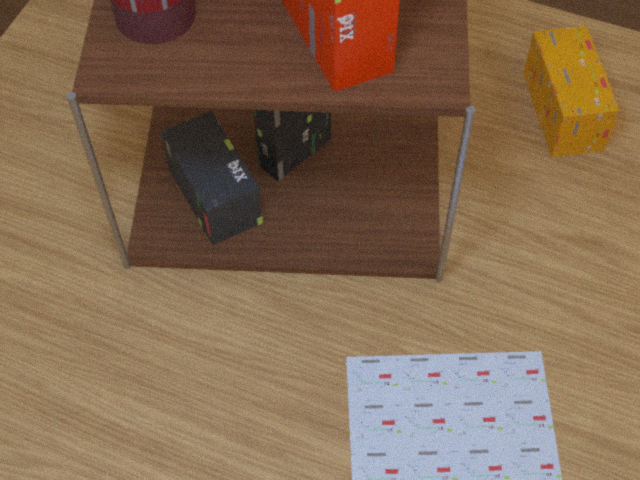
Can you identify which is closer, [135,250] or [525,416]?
[525,416]

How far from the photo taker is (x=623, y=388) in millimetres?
1063

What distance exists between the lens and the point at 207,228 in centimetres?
112.9

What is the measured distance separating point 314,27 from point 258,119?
254mm

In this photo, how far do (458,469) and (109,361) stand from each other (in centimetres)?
38.5

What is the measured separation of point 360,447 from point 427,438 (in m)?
0.07

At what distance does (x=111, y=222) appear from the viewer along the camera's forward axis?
1063mm

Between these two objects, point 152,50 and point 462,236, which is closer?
point 152,50

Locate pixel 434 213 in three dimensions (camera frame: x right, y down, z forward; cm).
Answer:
(13.3, -3.1, 117.0)

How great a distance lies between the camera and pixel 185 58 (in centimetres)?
91.9

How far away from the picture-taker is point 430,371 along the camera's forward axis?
1.07 metres

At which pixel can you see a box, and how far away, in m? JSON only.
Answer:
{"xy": [570, 91], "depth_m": 1.179}

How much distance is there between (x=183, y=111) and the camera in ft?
4.11

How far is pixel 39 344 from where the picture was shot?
109.5cm

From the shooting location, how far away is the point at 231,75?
2.980 ft

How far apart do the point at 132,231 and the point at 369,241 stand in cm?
27.2

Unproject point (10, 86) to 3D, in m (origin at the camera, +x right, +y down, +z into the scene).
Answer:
(-0.396, -0.196, 1.291)

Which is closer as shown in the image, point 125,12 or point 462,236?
point 125,12
